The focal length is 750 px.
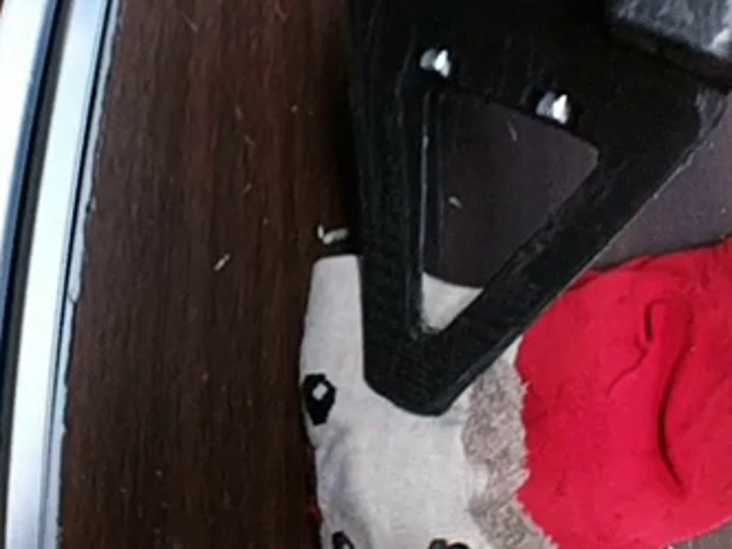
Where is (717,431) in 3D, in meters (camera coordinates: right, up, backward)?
(0.100, -0.046, -0.196)

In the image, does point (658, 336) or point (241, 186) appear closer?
point (241, 186)

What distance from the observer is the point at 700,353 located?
0.196 metres

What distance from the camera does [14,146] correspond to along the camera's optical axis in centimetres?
12.9

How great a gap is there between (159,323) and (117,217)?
22 mm

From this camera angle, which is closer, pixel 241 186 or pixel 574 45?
pixel 574 45

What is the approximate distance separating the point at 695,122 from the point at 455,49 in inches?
1.59

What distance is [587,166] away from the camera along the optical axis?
20.2 cm

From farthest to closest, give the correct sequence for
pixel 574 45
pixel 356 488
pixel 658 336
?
pixel 658 336 > pixel 356 488 > pixel 574 45

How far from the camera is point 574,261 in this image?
0.400ft

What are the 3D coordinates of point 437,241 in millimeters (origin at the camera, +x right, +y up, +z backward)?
(15, 7, -152)

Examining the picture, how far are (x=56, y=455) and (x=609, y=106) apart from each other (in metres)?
0.112

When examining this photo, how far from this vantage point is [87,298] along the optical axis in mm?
133

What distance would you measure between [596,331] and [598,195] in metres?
0.067

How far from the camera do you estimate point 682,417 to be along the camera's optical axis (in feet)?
0.611

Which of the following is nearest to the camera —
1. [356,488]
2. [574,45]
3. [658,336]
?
[574,45]

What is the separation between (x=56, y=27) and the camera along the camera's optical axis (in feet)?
0.450

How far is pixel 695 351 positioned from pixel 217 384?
130 mm

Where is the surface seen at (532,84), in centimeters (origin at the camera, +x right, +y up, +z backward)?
(2.7, 2.9, -11.4)

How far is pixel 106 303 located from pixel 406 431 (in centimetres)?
6.2

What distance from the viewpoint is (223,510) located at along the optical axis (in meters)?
0.139

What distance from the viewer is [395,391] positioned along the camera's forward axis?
0.471 ft
